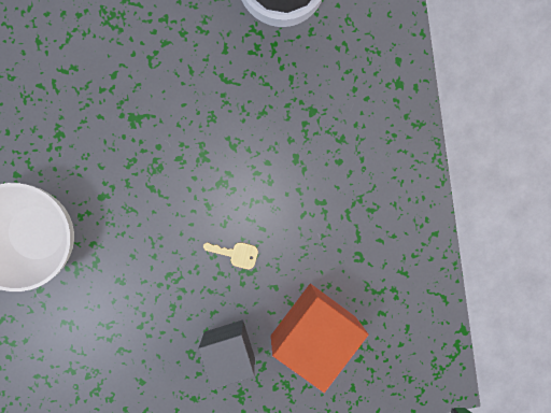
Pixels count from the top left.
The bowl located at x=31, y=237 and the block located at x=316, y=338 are thirty centimetres apart.
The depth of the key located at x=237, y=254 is forty centimetres.
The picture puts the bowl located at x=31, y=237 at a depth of thirty-nine centimetres.
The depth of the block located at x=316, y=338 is thirty-six centimetres.
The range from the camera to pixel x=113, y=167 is thirty-nine centimetres.
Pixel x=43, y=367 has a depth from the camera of forty centimetres.
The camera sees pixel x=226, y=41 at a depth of thirty-nine centimetres.
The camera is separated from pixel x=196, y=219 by forty centimetres.
